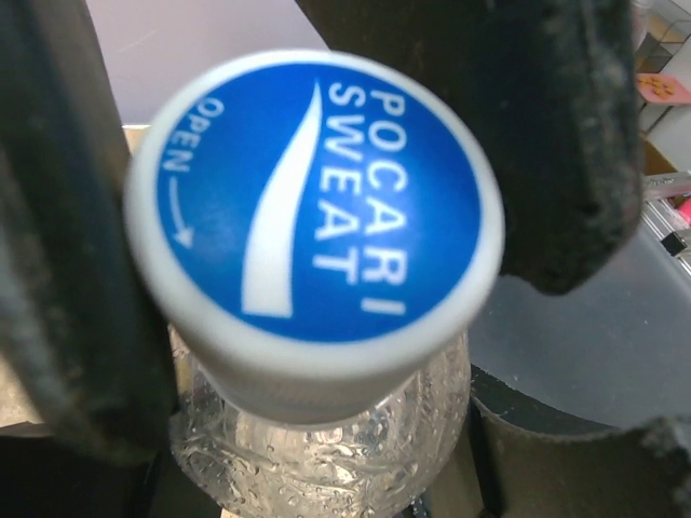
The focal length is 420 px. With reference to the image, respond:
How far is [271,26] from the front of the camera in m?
0.579

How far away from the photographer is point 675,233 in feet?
2.075

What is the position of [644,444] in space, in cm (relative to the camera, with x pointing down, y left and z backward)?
(1.6, -2.6, -3.7)

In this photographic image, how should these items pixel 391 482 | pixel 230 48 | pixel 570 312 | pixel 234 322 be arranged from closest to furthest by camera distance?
pixel 234 322 → pixel 391 482 → pixel 570 312 → pixel 230 48

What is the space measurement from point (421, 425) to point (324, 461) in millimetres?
18

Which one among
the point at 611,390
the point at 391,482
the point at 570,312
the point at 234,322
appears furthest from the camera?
the point at 570,312

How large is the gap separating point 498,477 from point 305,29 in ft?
2.144

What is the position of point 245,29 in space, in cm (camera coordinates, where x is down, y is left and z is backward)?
(-32.0, 14.7, -57.3)

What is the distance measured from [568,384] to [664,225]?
37.5 centimetres

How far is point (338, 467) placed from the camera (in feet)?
0.233

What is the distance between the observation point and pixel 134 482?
0.068 meters

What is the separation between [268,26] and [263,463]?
63.2cm

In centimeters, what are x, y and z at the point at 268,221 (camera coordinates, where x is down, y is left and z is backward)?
(-0.4, 0.7, -3.7)

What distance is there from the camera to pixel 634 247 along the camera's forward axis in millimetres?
624

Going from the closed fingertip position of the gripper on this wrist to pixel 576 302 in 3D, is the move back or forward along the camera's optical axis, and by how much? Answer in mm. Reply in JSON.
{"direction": "forward", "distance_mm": 393}

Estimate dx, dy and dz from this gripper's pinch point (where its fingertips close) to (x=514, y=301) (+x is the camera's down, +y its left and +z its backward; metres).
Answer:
(0.024, -0.210, -0.375)

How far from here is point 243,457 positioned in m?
0.070

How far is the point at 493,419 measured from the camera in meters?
0.069

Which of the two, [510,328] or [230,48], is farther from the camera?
[230,48]

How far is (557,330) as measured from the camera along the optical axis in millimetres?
509

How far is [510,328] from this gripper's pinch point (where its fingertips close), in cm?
40.5

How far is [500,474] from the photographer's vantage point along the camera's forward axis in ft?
0.200

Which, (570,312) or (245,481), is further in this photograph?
(570,312)

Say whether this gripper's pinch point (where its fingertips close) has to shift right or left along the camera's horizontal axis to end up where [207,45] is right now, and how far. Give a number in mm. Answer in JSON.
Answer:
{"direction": "left", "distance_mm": 191}

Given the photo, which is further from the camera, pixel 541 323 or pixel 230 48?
pixel 230 48

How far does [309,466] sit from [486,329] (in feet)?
1.494

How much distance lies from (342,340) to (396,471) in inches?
1.79
